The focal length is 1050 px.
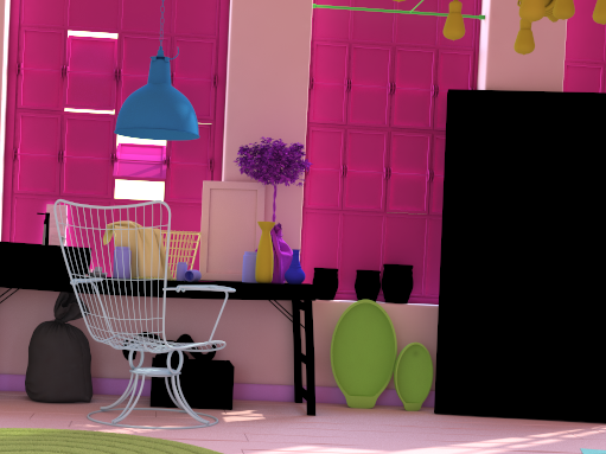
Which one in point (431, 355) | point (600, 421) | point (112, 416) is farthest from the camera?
point (431, 355)

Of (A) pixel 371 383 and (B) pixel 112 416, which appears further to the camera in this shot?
(A) pixel 371 383

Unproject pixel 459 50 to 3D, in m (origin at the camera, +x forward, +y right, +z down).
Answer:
(7.63, 1.10, -1.24)

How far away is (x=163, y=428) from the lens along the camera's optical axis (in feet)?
18.5

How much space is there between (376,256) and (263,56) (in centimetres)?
160

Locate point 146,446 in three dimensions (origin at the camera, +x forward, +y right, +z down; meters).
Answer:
(4.80, -0.73, 1.02)

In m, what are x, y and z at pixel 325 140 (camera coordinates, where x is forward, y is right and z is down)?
(7.49, 0.15, -0.60)

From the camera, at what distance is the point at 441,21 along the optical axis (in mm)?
7637

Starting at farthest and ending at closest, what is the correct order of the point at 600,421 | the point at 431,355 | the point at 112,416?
the point at 431,355
the point at 600,421
the point at 112,416

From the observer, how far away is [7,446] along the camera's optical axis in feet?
15.0

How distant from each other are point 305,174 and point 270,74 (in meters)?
0.74

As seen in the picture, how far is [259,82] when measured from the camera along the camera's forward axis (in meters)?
7.22

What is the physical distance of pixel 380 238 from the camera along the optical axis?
7523 mm

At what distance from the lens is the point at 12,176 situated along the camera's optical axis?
7.18 m

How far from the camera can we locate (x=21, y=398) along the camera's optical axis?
258 inches

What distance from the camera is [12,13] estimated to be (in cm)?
721

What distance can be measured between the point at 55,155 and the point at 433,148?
2.65 meters

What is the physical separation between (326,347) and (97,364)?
5.15 ft

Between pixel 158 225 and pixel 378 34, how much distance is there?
2.05 m

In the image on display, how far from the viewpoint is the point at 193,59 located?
291 inches

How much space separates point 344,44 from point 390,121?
2.06 feet

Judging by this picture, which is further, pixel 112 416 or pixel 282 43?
pixel 282 43
